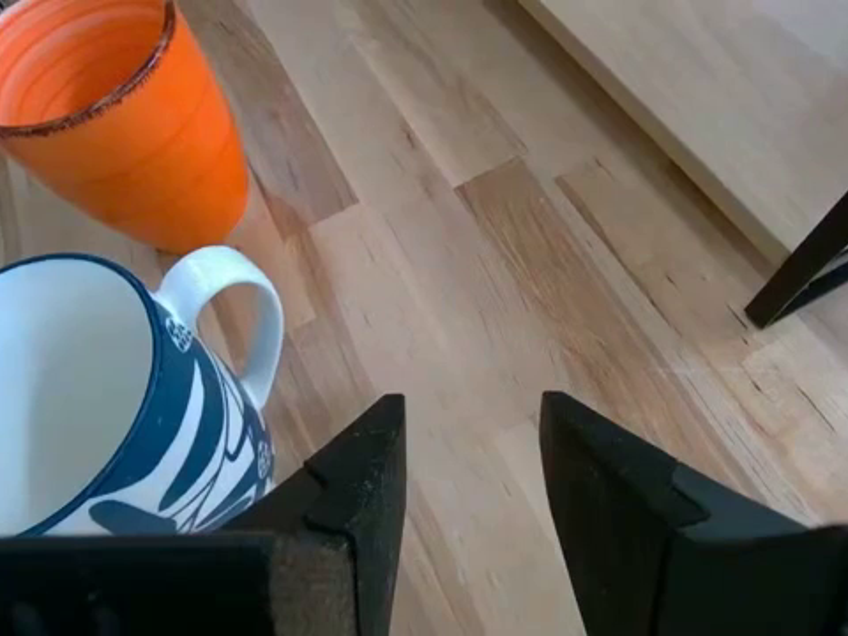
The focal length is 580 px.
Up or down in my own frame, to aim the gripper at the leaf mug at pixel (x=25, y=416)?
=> down
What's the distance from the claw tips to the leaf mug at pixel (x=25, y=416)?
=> 15.4 cm
